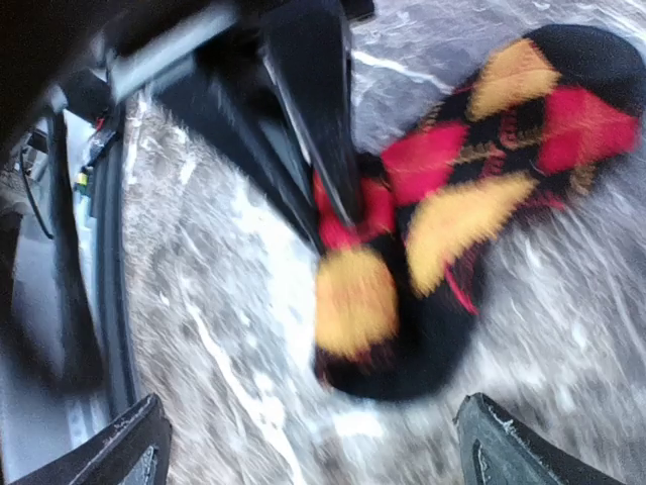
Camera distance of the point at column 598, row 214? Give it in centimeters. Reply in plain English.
Roughly 9.2 cm from the viewpoint.
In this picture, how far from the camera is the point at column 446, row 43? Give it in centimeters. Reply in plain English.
It's 14.9 cm away.
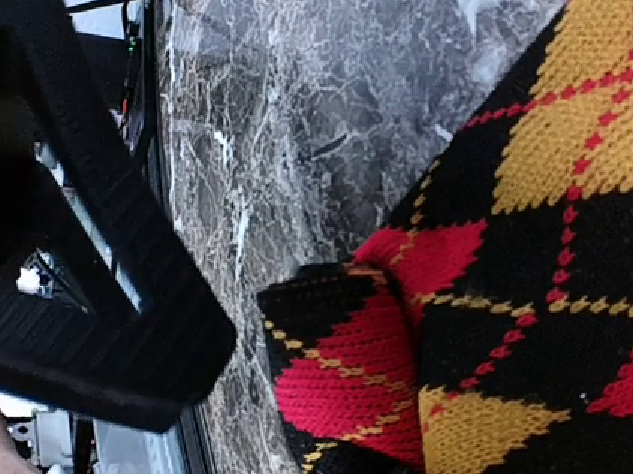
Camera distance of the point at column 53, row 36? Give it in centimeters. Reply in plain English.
Roughly 6.9 cm from the viewpoint.
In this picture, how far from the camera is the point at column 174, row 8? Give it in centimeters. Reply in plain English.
It's 34.7 cm away.
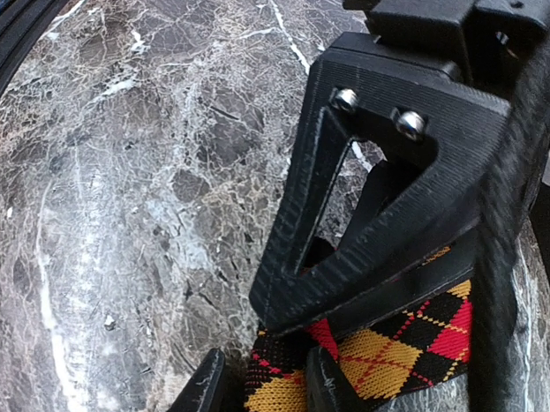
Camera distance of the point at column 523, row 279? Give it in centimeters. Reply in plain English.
Roughly 16.6 cm from the viewpoint.
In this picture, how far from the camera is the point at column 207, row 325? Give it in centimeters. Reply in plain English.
It's 10.8 cm away.
